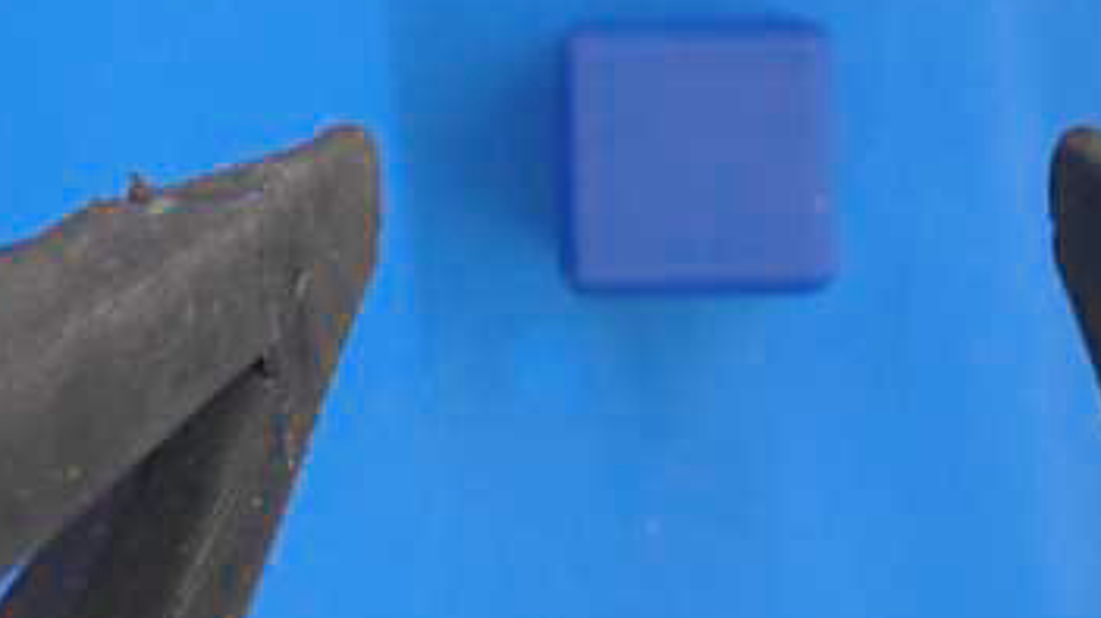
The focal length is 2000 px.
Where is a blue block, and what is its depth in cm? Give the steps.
Location: (701, 161)
Endpoints: (566, 156), (832, 156)
Apparent span = 832 - 566 = 266 px
True span ≈ 3.9 cm
Distance from the camera = focal length * true span / apparent span = 2000 * 3.9 / 266 = 29.3 cm
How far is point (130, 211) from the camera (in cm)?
13.6
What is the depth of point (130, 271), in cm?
12.2
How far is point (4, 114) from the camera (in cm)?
32.8
